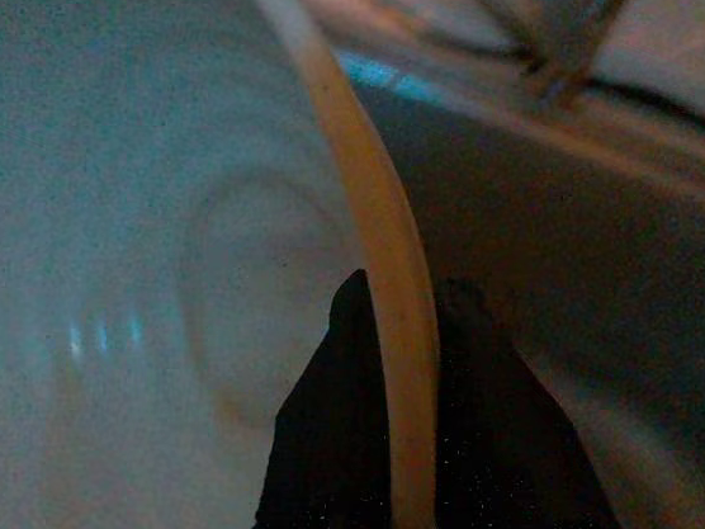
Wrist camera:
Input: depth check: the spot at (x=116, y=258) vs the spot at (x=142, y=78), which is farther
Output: The spot at (x=116, y=258).
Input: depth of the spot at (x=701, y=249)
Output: 0.27 m.
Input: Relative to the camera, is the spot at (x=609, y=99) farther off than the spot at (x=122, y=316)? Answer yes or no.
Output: Yes.
